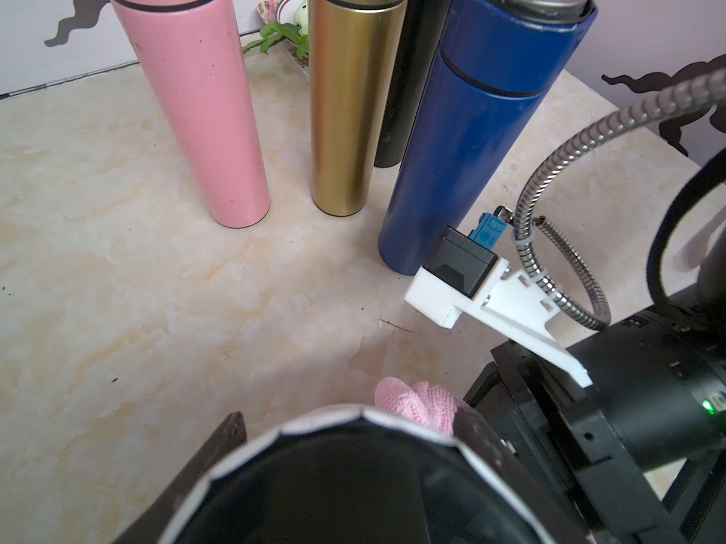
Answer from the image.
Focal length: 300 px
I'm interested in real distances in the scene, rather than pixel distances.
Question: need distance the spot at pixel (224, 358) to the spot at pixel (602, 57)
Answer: ~29.6 in

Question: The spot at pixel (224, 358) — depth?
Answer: ~10.2 in

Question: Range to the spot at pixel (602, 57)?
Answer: ~21.7 in

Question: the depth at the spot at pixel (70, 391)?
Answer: ~9.1 in

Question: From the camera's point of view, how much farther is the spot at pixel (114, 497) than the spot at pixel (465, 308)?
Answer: ~1.8 in

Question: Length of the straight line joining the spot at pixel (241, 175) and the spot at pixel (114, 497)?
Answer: ~9.6 in

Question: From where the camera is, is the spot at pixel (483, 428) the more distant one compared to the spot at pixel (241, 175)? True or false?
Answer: false

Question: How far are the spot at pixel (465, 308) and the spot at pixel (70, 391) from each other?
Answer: ~11.9 in

